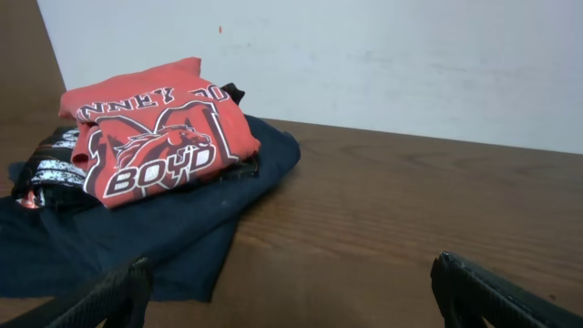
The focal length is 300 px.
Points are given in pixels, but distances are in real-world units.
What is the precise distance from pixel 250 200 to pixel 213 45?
1.216ft

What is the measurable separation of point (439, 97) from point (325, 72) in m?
0.225

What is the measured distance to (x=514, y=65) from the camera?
52.7 centimetres

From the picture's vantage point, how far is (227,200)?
300 millimetres

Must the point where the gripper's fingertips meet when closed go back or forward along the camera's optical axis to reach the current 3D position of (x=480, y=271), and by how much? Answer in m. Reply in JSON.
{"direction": "back", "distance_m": 0.018}

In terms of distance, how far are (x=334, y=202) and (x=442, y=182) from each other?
18.8cm

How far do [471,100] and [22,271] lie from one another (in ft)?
2.267

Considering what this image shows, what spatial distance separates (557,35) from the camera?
1.639 ft

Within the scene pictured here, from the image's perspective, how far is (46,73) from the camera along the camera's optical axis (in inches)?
23.87

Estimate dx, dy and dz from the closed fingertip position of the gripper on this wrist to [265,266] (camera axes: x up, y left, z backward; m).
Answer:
(-0.070, 0.027, -0.205)

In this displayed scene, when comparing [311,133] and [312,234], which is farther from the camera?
[311,133]

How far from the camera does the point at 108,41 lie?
1.900 feet

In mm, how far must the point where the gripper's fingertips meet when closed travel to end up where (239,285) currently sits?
207

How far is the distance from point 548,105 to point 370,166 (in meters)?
0.382

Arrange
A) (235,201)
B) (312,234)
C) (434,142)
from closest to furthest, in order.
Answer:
1. (235,201)
2. (312,234)
3. (434,142)

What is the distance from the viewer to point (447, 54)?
1.734 ft

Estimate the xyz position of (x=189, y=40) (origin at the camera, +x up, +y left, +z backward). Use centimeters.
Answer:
(23.6, 19.6, -56.0)

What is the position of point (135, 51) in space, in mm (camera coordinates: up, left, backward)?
(225, 313, -582)

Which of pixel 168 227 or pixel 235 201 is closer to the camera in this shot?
pixel 168 227

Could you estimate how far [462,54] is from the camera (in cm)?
52.6

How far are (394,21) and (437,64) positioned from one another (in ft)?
0.370

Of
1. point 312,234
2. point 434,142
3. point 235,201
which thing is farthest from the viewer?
point 434,142

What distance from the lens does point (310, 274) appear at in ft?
0.971

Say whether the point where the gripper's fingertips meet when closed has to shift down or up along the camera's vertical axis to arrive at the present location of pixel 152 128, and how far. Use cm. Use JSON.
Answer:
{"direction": "up", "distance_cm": 6.8}

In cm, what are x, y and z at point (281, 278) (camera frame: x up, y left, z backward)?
(-11.2, 1.1, -29.0)

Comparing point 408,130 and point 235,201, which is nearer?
point 235,201

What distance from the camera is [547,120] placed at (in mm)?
569
